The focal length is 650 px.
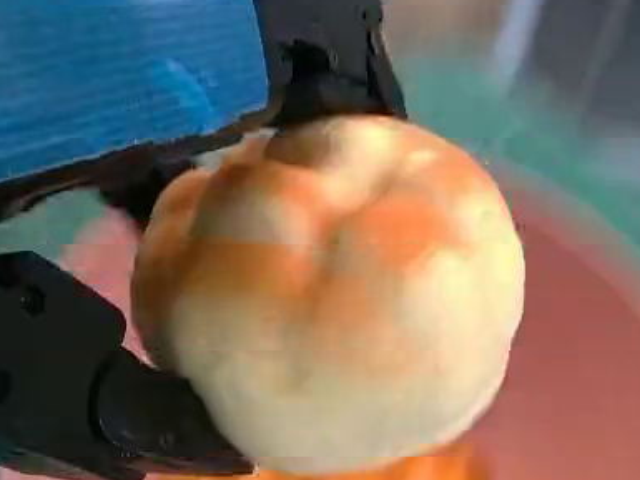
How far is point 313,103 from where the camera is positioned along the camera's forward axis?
11.1 cm

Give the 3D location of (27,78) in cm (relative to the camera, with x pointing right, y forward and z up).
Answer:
(-2.6, 5.7, 1.4)

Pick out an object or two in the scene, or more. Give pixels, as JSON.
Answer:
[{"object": "bun", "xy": [338, 289]}]

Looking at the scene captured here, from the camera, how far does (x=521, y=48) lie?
0.97 meters

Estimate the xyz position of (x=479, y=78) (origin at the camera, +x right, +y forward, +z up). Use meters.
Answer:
(0.112, 0.477, 0.112)

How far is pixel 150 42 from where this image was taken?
0.214ft

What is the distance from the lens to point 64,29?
59mm

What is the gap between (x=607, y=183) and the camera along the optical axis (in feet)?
1.31

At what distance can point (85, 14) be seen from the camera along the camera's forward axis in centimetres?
6.0

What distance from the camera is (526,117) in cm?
44.5

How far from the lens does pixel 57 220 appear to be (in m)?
0.36
